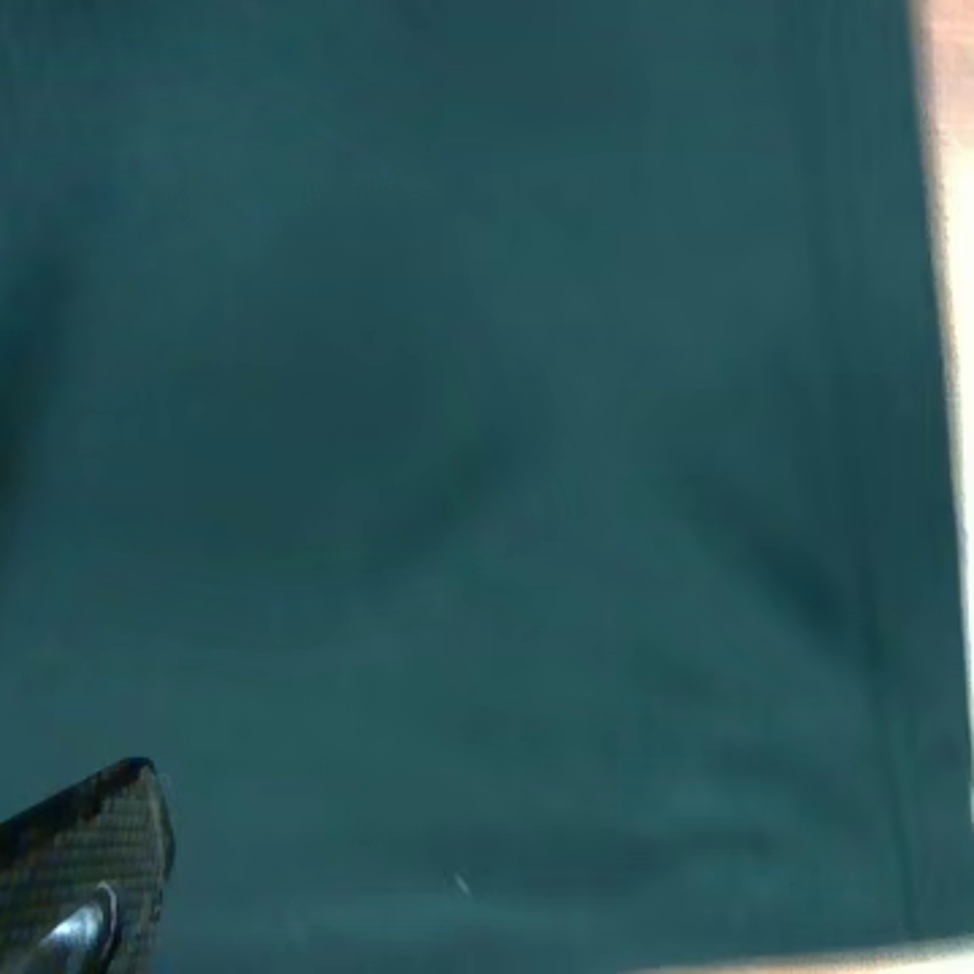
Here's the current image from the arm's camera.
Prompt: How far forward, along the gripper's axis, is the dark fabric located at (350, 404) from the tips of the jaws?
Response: 4.0 in forward.

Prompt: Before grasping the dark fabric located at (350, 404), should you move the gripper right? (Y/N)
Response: N.

